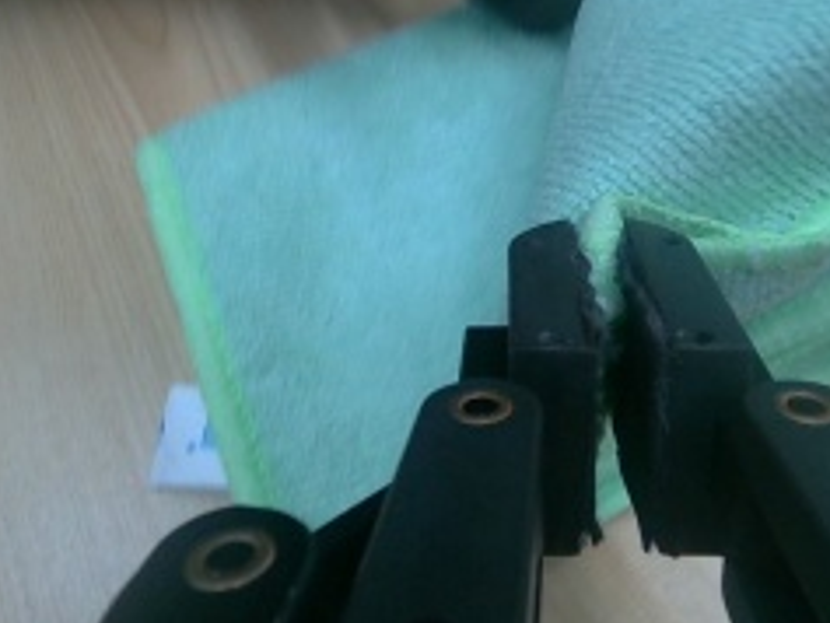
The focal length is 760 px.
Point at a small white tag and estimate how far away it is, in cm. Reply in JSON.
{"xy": [187, 460], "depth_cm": 15.3}
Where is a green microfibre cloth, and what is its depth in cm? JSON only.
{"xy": [821, 68], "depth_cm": 10.3}
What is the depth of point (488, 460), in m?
0.06
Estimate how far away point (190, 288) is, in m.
0.17
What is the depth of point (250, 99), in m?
0.19
